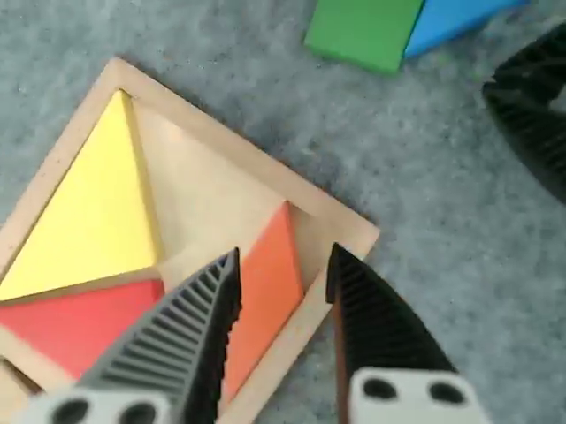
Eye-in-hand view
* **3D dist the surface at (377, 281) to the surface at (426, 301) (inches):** 1.9
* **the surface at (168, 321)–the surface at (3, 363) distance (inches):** 4.3
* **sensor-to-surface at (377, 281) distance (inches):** 4.2
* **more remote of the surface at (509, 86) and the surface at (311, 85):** surface at (311, 85)
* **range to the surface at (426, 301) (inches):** 5.7
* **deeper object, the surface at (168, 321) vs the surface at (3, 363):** surface at (3, 363)
